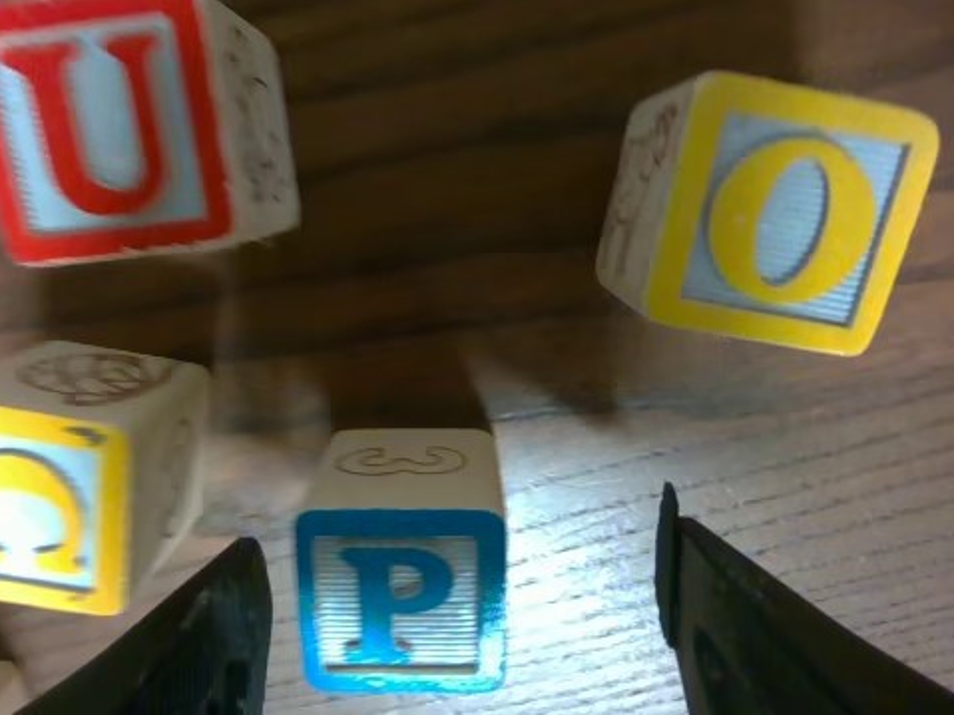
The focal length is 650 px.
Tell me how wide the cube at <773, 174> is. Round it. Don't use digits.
four centimetres
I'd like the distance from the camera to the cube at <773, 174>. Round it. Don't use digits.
eight centimetres
